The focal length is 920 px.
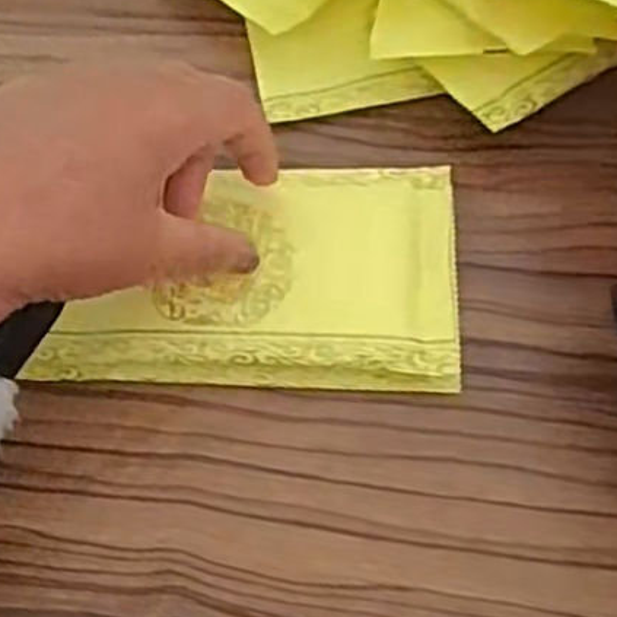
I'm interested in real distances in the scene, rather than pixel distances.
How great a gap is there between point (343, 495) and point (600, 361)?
111 mm

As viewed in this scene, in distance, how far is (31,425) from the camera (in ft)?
1.14

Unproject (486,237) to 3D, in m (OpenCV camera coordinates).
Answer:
(0.071, -0.029, 0.404)

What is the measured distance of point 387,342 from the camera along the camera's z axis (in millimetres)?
356

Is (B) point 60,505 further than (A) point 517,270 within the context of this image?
No

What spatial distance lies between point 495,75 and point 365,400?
0.478 feet

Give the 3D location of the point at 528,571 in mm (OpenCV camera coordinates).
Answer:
(76, 93, 339)

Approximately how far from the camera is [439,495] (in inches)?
13.71

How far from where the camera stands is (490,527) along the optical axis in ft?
1.13

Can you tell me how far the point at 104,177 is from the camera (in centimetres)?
28.0

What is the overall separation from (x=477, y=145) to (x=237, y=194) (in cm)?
10.5

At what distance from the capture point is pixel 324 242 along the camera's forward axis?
1.209 ft

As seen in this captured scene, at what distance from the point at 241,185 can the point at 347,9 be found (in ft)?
0.34

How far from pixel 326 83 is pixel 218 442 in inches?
6.63

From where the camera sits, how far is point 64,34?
431mm

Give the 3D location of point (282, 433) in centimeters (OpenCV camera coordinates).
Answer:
(-1.1, 4.9, 35.8)

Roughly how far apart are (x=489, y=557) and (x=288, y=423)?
0.09 meters

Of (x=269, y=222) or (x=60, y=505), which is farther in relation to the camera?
(x=269, y=222)

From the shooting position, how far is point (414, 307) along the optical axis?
364 mm

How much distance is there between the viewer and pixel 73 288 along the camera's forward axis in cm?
27.9
